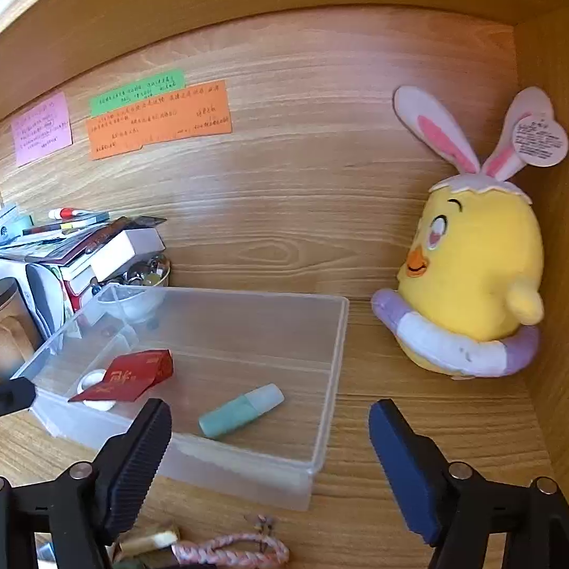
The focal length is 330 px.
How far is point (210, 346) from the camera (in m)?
0.343
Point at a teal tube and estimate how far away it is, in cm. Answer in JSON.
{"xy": [243, 411], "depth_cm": 25.5}
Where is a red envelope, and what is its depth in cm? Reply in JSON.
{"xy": [134, 376], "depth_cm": 25.6}
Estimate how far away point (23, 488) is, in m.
0.060
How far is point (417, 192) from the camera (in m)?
0.308
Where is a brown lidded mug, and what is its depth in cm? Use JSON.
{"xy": [2, 315], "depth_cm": 27.7}
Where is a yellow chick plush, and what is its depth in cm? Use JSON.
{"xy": [470, 278], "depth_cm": 20.0}
